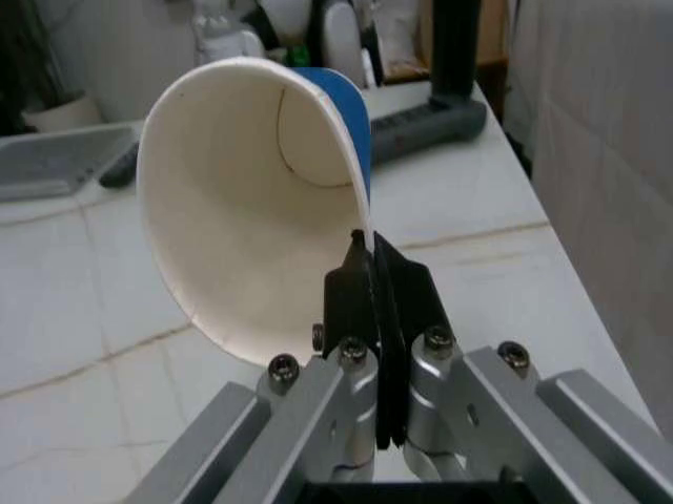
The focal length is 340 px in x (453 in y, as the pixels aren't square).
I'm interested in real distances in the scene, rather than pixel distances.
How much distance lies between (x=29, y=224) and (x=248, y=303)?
2.019ft

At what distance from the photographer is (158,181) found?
0.521ft

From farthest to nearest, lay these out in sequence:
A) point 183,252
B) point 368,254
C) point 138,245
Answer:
1. point 138,245
2. point 183,252
3. point 368,254

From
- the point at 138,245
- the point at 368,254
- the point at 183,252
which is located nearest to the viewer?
the point at 368,254

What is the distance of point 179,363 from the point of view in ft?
1.06

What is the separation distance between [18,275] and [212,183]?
47.9 centimetres

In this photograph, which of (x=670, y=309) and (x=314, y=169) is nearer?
(x=314, y=169)

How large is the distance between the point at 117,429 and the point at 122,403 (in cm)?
2.1

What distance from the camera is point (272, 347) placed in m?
0.18

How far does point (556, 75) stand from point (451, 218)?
127.0 centimetres

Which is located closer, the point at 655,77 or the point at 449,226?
the point at 449,226

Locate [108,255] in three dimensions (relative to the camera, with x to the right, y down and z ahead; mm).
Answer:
(-316, 3, 467)

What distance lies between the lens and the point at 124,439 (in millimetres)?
278

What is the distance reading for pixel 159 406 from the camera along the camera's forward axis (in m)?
0.29

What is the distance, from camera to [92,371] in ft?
1.09

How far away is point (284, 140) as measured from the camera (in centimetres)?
19.5

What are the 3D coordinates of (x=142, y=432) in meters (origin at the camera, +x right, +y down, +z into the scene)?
(-0.160, 0.112, 0.279)

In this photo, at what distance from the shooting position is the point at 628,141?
1.02 m

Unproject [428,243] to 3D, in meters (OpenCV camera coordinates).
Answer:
(0.106, -0.009, 0.383)

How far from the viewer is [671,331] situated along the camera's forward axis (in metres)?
0.89

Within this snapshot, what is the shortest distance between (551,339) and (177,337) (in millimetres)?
348

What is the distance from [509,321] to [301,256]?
0.668 ft

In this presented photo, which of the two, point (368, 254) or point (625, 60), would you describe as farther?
point (625, 60)
